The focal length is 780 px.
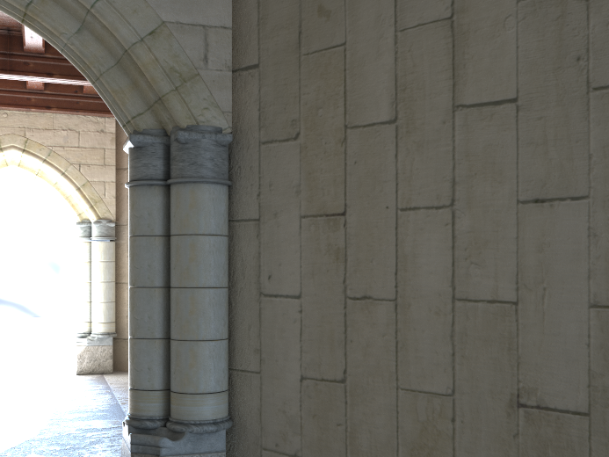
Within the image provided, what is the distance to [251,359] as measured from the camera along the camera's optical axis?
11.4 feet

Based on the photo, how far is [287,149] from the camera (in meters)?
3.37

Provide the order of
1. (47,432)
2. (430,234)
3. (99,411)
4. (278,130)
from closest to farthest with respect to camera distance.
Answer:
(430,234)
(278,130)
(47,432)
(99,411)

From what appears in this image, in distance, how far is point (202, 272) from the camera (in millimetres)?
3408

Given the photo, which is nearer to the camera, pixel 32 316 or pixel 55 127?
pixel 55 127

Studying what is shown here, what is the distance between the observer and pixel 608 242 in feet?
7.87

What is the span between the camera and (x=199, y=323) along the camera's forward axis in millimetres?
3390

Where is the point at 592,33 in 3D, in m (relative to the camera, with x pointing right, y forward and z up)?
(0.90, 2.48, 0.61)

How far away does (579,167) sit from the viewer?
97.6 inches

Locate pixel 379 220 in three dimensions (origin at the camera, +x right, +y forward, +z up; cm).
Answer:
(29, 301, 3)

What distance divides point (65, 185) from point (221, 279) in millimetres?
6005

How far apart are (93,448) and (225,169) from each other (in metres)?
2.42

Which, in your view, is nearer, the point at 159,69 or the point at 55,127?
the point at 159,69

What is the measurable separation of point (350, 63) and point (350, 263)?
31.3 inches

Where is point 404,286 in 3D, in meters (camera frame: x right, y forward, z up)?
(0.38, 2.91, -0.22)

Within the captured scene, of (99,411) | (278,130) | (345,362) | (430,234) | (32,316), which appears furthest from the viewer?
(32,316)

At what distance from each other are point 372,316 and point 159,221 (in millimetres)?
1114

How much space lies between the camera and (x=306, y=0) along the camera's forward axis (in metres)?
3.34

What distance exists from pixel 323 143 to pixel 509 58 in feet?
2.82

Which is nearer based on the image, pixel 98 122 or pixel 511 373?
pixel 511 373

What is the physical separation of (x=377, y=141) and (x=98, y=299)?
6512 mm

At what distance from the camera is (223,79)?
353 cm

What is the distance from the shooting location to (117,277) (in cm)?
924
